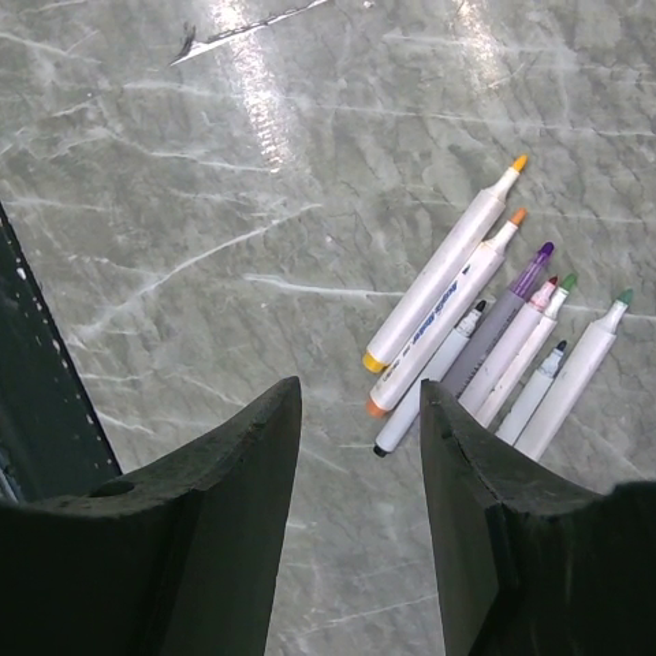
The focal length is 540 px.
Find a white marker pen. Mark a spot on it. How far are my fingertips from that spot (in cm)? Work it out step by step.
Where the fingertips would meet: at (357, 391), depth ≈ 14.9 cm
White marker pen: at (407, 410), depth ≈ 24.6 cm
Ahead = object depth − fingertip depth = 24.6 − 14.9 = 9.7 cm
Right of the fingertips ≈ 2.0 cm
Down from the fingertips ≈ 2.1 cm
Total distance = √(ahead² + right² + down²) = √(9.7² + 2.0² + 2.1²) = 10.1 cm
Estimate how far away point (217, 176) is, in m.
0.239
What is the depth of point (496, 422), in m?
0.249
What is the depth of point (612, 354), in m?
0.238
